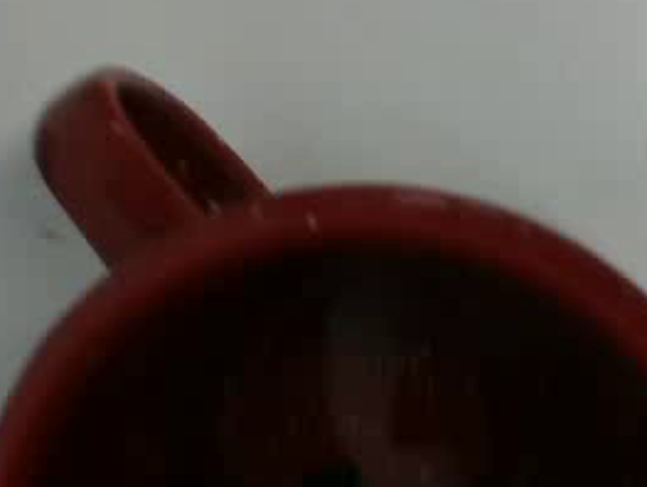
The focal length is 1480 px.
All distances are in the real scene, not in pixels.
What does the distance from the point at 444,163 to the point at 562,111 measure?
2.2 cm

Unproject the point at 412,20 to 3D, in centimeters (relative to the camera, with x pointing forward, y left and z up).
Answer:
(25.1, -1.5, 3.7)

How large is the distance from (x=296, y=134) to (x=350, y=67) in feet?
0.047

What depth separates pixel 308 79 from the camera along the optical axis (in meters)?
0.250

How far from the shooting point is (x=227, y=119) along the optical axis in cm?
25.6

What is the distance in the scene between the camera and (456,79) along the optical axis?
250mm

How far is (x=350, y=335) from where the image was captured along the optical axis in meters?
0.224

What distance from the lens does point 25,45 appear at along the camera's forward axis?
0.850 ft

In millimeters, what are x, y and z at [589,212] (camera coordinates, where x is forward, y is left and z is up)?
(247, -44, 5)

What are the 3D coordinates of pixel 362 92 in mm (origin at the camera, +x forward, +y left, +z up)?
(248, -7, 25)

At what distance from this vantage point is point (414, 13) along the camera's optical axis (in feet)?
0.822

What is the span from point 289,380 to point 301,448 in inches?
0.43

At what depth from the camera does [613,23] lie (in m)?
0.245

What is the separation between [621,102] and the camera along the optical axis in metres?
0.246

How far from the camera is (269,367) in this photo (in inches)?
8.79
